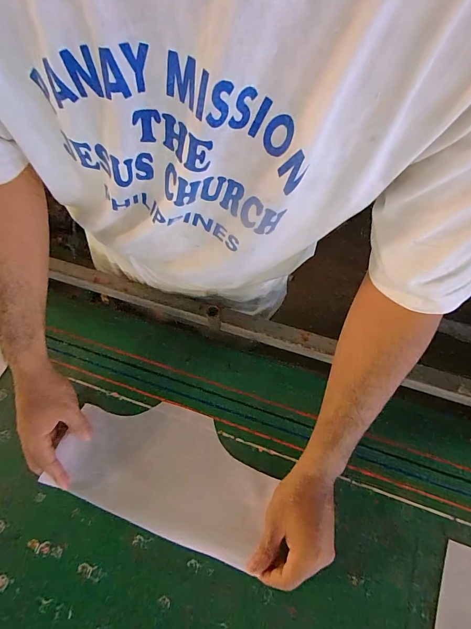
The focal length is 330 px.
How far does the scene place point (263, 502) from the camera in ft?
1.390

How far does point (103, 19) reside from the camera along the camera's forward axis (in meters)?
0.176

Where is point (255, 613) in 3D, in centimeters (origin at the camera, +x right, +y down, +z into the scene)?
(2.4, 35.6, 39.8)

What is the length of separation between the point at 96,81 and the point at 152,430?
41.2 centimetres

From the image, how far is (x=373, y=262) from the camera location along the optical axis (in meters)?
0.346

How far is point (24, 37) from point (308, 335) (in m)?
0.447

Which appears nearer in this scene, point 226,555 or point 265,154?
point 265,154

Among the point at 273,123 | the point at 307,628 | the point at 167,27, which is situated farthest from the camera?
the point at 307,628

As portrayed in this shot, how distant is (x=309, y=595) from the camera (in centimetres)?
39.7

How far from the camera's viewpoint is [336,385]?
39.6 centimetres

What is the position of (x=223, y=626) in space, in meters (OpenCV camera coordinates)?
(-0.015, 0.370, 0.396)

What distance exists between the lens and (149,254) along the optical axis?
1.301 ft

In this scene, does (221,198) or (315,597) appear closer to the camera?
(221,198)

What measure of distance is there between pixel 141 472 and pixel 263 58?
0.469 meters

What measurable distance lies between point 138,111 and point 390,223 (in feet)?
0.703

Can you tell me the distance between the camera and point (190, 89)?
0.673 ft

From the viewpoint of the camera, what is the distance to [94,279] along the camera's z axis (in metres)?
0.586

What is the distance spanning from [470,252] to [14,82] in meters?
0.366

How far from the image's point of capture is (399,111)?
19.1 cm

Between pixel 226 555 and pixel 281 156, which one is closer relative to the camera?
pixel 281 156

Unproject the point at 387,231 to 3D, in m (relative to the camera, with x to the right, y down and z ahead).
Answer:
(0.132, -0.072, 0.290)

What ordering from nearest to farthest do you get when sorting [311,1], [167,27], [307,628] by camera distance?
[311,1], [167,27], [307,628]

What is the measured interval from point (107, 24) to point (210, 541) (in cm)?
49.4
